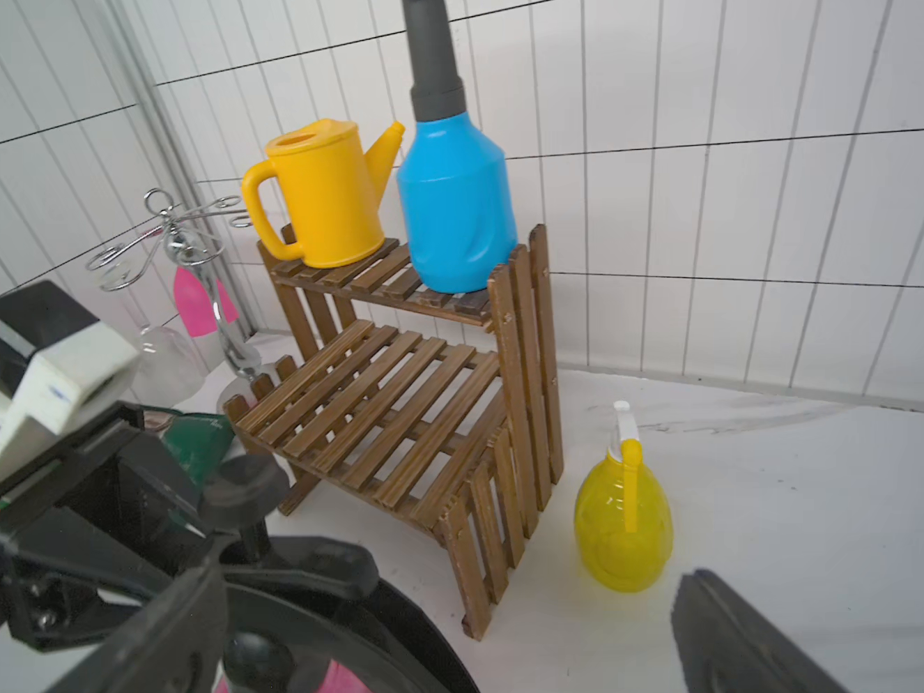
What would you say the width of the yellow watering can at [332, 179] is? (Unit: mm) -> about 132 millimeters
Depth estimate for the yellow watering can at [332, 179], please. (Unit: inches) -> about 17.9 inches
